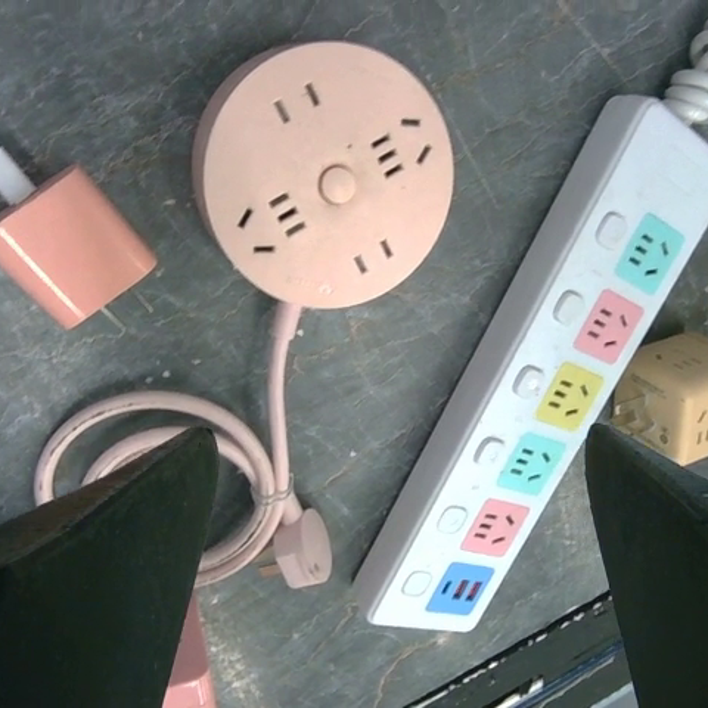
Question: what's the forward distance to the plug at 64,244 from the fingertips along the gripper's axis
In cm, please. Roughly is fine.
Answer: 9 cm

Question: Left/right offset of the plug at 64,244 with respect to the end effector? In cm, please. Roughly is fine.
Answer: 11 cm left

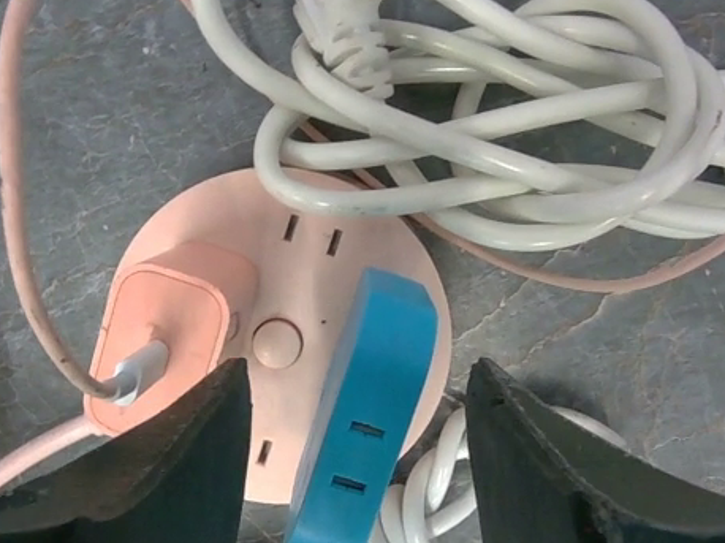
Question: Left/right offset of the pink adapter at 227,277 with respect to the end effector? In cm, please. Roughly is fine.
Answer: 3 cm left

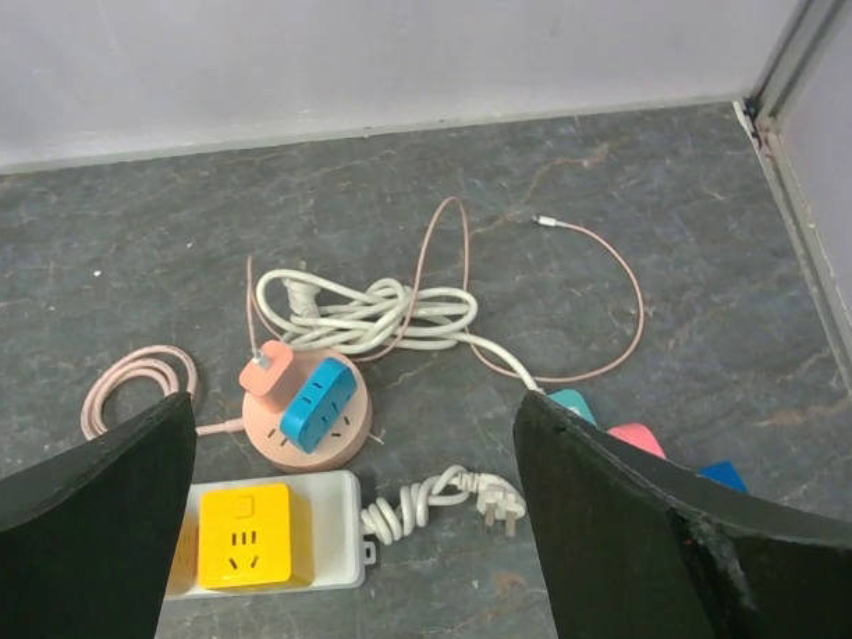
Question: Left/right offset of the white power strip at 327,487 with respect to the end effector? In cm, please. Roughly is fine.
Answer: 2 cm left

